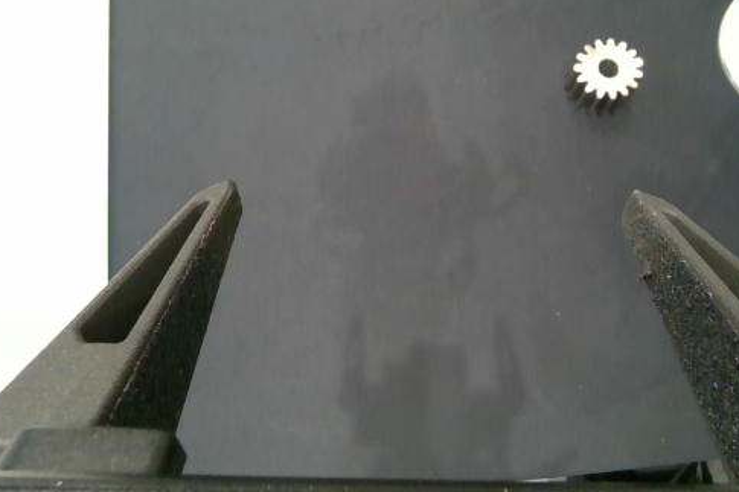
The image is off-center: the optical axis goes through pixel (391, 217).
From the gripper camera's point of view, where exactly is the gear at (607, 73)? Please answer with x, y, z in cm using the axes x right, y down, z forward.
(16.9, -11.3, 38.6)
